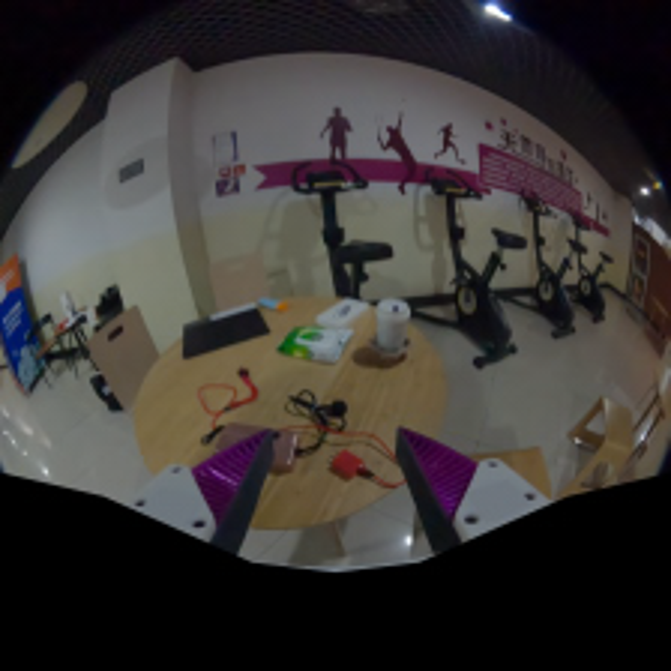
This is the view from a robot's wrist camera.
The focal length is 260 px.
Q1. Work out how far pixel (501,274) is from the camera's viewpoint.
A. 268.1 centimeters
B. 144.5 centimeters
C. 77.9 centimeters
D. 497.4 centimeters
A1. A

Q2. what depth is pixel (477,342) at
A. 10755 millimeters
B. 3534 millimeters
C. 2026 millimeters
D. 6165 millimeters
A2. C

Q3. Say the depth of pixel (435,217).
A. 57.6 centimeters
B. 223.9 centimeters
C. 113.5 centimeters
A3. B

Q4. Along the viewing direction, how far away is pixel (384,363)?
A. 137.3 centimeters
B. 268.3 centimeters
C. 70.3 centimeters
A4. C

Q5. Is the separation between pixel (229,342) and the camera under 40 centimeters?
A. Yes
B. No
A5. B

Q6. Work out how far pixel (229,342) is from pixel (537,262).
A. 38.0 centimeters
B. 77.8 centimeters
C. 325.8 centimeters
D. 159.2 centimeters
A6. C

